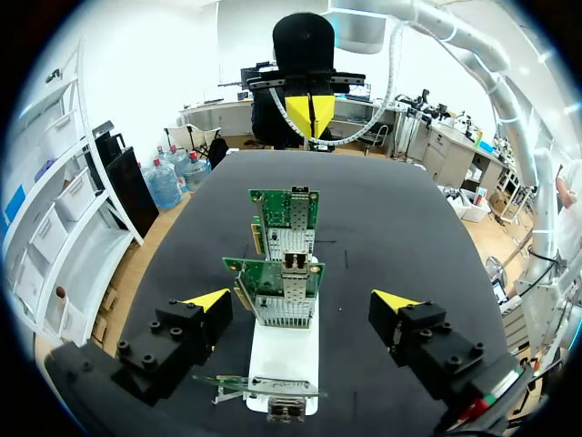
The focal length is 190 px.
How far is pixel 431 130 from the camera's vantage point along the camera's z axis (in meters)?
1.487

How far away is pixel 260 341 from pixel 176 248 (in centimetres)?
23.2

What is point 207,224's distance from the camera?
347 millimetres

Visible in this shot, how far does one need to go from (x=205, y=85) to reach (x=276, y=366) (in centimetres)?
347.6

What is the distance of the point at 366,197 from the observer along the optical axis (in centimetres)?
42.1

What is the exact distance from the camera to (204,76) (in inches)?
83.06

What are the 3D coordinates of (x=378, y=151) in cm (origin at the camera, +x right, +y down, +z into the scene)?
(114.0, -102.8, 247.3)

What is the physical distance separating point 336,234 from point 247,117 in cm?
291.2

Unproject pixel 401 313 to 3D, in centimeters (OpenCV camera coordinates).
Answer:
(4.6, 4.1, 7.1)

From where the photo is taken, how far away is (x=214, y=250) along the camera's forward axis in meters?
0.302

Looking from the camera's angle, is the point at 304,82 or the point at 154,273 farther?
the point at 154,273

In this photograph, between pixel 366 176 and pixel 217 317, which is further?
pixel 366 176

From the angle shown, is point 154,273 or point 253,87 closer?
point 253,87

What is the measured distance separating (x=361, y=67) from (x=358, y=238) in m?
2.799

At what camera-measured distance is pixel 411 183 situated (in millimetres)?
483

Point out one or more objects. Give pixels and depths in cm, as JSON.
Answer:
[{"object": "green cards", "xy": [285, 285], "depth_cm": 12.5}]

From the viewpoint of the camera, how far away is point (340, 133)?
2.531 metres

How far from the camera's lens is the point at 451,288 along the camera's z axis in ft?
0.809
